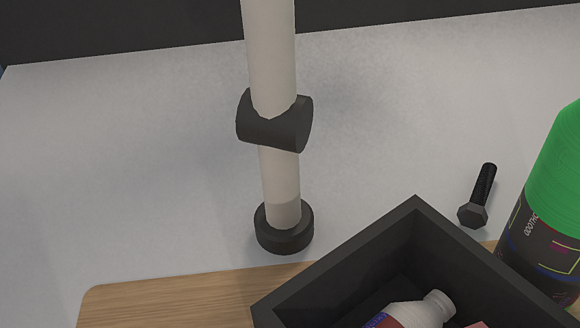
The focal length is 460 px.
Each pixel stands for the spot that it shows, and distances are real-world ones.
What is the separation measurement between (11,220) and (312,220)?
408 mm

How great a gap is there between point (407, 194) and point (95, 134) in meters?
0.493

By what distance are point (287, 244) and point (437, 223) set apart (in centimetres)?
18.2

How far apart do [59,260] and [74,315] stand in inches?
3.38

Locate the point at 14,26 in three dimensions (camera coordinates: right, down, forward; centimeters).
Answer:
(-50.7, -25.2, 85.3)

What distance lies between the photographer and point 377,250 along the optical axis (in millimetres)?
455

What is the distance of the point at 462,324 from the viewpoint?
18.97 inches

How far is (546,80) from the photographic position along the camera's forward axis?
2.613ft

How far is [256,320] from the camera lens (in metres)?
0.392

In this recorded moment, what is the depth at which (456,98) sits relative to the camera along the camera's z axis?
0.771 m

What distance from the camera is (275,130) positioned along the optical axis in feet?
1.419

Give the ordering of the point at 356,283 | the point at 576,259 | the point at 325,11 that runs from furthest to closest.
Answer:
the point at 325,11
the point at 356,283
the point at 576,259

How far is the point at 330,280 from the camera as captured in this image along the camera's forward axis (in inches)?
16.77

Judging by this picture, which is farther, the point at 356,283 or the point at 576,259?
the point at 356,283

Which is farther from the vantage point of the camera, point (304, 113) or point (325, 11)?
point (325, 11)

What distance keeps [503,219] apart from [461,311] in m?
0.174

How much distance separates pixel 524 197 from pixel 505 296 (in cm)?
8.9

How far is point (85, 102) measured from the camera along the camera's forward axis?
80.8 centimetres

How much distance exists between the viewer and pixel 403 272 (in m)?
0.533

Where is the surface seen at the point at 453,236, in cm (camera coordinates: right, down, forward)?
(15.1, 6.7, 43.0)

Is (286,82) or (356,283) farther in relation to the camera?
(356,283)

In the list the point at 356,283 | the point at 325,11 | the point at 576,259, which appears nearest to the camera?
the point at 576,259

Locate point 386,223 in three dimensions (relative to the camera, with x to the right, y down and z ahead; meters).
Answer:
(0.093, 0.057, 0.444)
